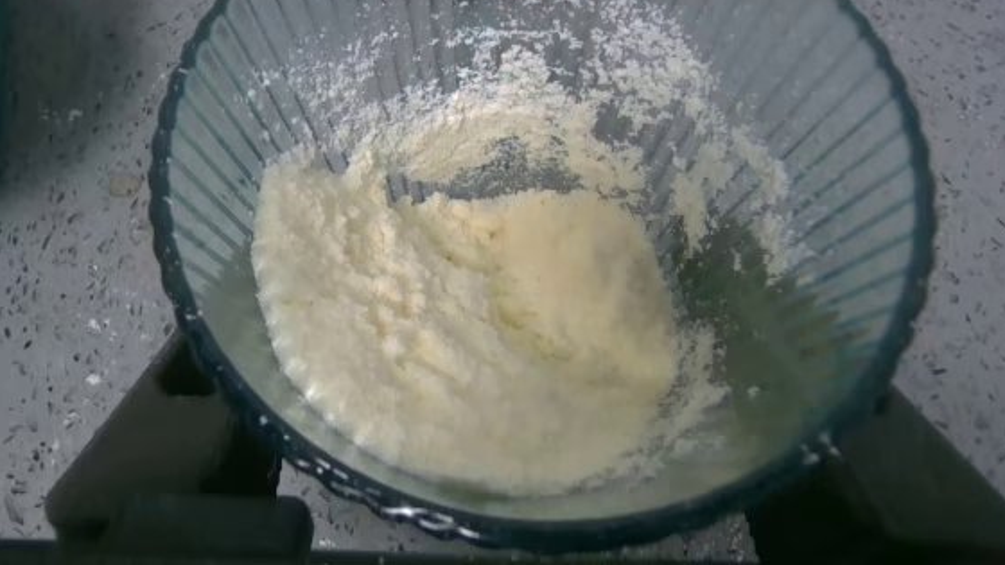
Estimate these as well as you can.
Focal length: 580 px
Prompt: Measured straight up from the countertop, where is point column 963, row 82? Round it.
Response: about 0 inches

